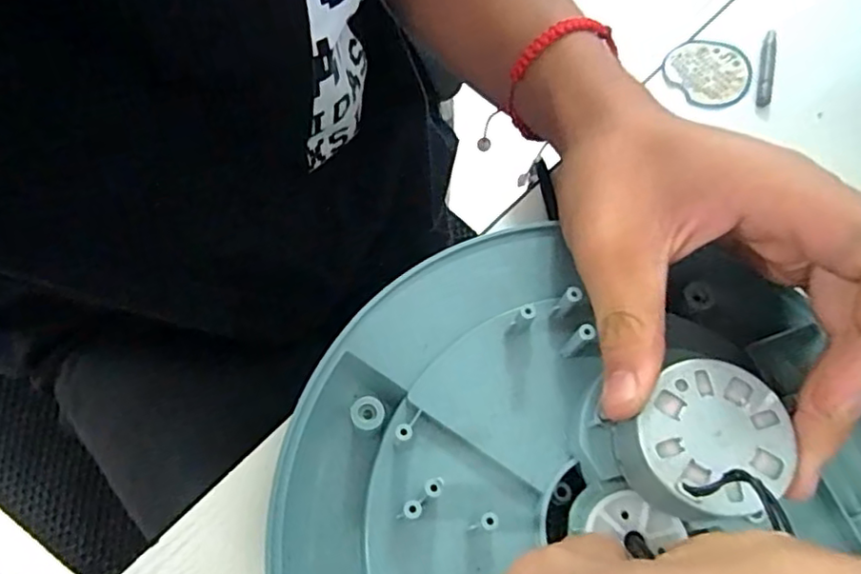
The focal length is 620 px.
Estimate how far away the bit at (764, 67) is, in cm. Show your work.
Opposite edges: (770, 30), (761, 114)
Actual size ≈ 4.3 cm
Apparent size = sqrt((770 - 761)^2 + (114 - 30)^2) = 84 px
Distance = focal length * actual size / apparent size = 620 * 4.3 / 84 = 31.7 cm
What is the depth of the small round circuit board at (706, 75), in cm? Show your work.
Opposite edges: (660, 71), (752, 71)
Actual size ≈ 4.8 cm
Apparent size = 752 - 660 = 92 px
Distance = focal length * actual size / apparent size = 620 * 4.8 / 92 = 32.3 cm
